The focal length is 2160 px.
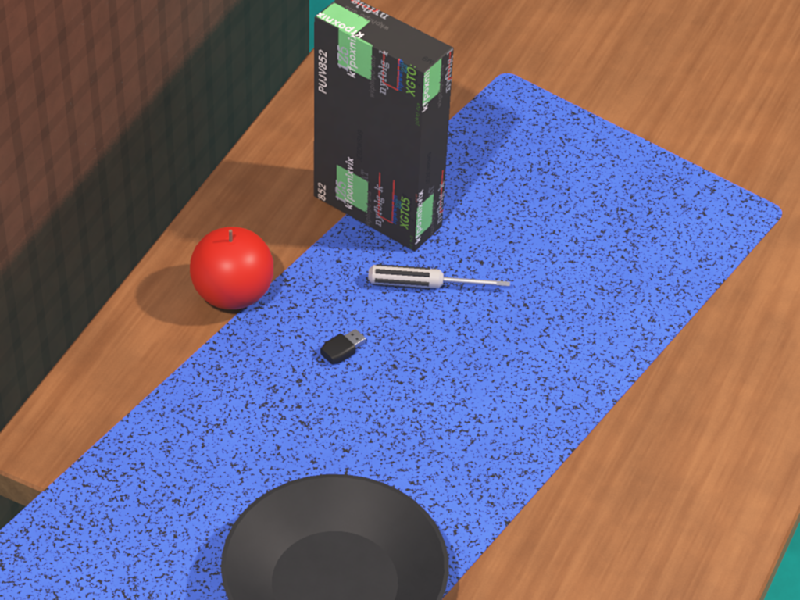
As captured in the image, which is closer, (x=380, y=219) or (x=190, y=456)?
(x=190, y=456)

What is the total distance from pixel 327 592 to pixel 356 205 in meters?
0.348

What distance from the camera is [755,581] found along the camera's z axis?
4.677 feet

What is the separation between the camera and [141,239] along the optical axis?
89.77 inches

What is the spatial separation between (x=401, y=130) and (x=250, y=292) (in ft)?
0.523

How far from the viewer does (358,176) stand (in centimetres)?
160.8

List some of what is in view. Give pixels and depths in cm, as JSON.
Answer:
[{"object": "plug", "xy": [341, 346], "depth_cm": 154.2}, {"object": "box", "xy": [380, 120], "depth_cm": 155.2}]

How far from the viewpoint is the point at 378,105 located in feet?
5.064

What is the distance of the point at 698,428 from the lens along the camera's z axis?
1.514 metres

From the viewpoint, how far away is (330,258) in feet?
5.296

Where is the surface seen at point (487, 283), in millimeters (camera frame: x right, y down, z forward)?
(64, -12, 1591)

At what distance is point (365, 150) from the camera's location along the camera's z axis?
5.199 ft

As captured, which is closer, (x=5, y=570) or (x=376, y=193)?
(x=5, y=570)

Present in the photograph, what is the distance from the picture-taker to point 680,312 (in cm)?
158.8

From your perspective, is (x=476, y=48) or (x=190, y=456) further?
(x=476, y=48)

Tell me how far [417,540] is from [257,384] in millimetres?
185

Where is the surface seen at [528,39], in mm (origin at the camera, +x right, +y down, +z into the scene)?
(107, -217, 1797)

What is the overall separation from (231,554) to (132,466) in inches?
4.59
